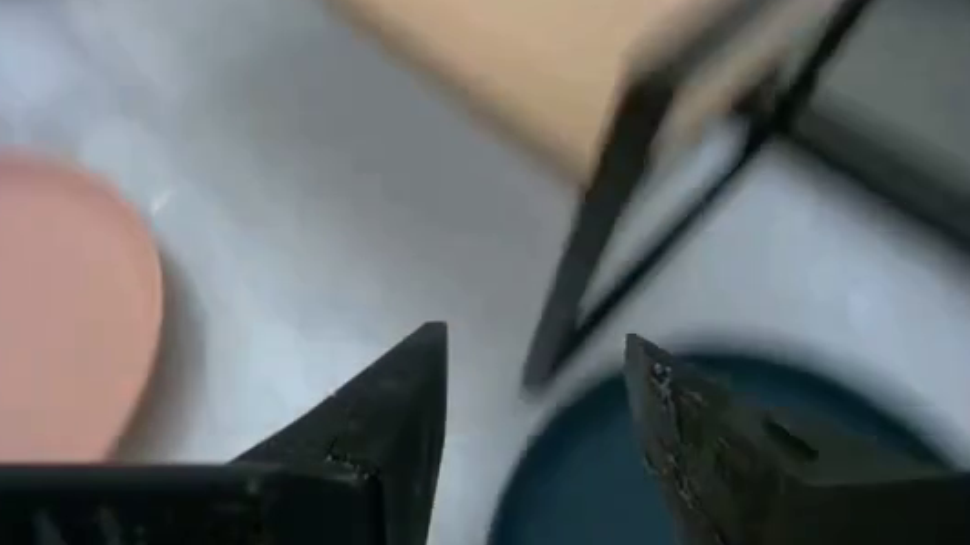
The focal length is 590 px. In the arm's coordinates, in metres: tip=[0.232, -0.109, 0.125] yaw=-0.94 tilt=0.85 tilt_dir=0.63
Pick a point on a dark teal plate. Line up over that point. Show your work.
Dark teal plate: at (588, 485)
Going straight down, the gripper lands at: (496, 457)
Error right in the image ~ 0.035 m
Error up in the image ~ -0.010 m
Image right, in the arm's axes = (cos(yaw), sin(yaw)) = (cos(-0.94), sin(-0.94)) = (0.590, -0.808)
Image up, in the arm's axes = (-sin(yaw), cos(yaw)) = (0.808, 0.590)
Move = error right * image right + error up * image up = 0.035 * (0.590, -0.808) + (-0.010) * (0.808, 0.590) = (0.013, -0.034) m
Target = tip + move = (0.232, -0.109) + (0.013, -0.034) = (0.245, -0.143) m
Distance to move = sqrt(0.013**2 + (-0.034)**2) = 0.036 m
Lined up before the move (within 0.02 m)? 0.036 >= 0.02, so no
